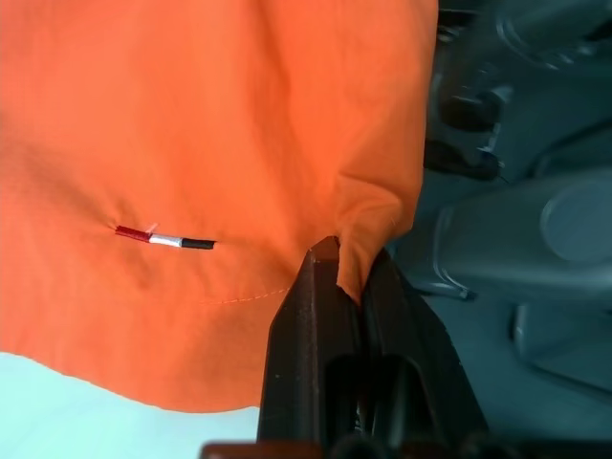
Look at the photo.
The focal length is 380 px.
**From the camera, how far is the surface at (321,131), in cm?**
10.0cm

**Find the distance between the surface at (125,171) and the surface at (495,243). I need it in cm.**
25.7cm

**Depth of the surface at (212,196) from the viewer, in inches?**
4.4in

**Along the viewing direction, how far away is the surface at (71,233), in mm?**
124mm

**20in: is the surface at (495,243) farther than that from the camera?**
Nope

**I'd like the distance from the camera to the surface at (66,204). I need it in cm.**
12.5cm

